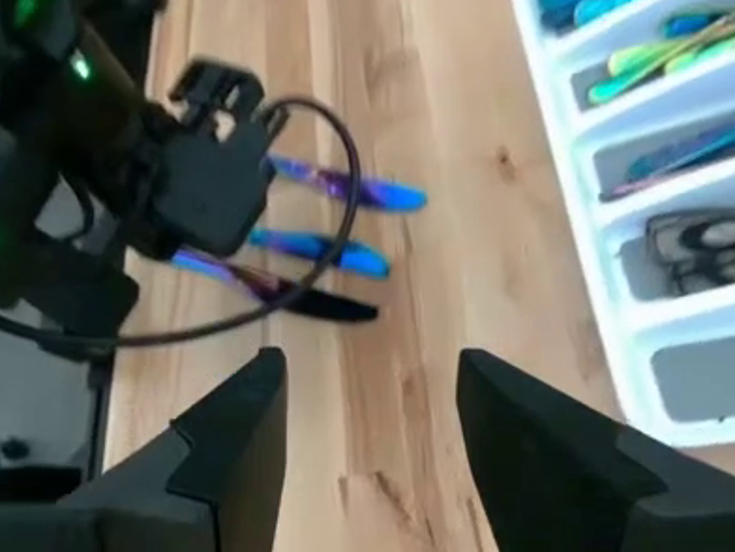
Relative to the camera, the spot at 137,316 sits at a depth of 0.46 meters.
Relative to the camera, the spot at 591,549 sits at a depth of 0.07 meters.
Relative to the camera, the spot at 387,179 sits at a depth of 0.41 meters.
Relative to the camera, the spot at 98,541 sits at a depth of 0.03 meters.
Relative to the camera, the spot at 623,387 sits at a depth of 0.26 meters.
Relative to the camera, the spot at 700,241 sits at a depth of 0.30 meters.
